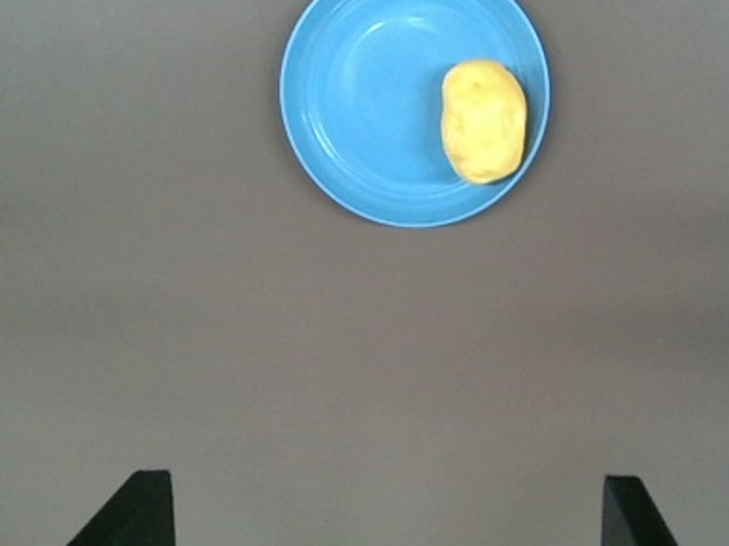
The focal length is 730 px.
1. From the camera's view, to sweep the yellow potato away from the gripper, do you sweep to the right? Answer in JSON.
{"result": "yes"}
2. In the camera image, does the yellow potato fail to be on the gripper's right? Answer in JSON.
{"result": "no"}
